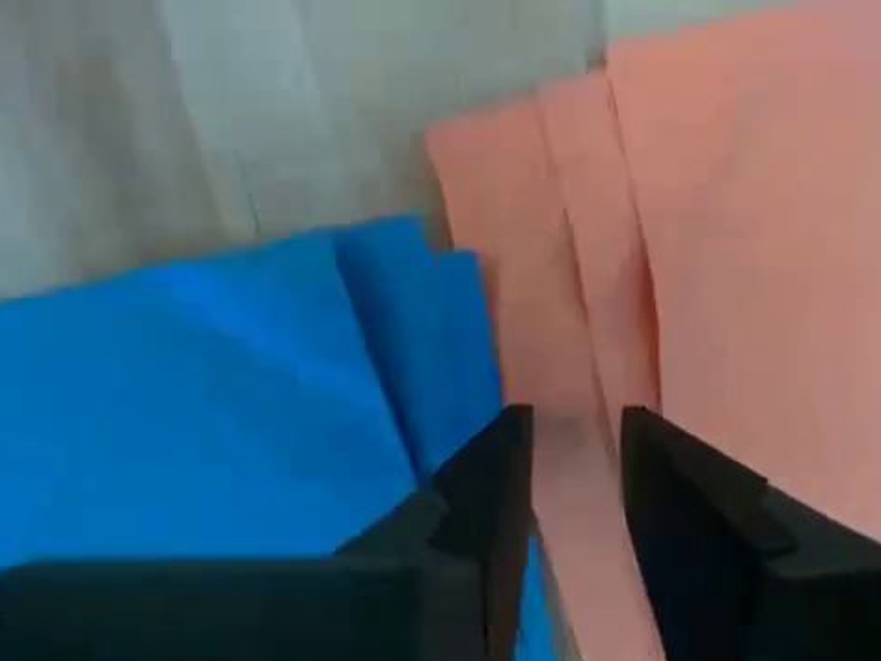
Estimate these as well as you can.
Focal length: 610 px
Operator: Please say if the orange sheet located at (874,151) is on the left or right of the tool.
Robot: Right.
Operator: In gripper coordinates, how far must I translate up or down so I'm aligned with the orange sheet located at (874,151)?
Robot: 1.9 in up.
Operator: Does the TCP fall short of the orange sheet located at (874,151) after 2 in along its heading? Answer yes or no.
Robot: No.
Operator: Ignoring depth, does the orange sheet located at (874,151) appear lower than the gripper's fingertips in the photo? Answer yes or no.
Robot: No.
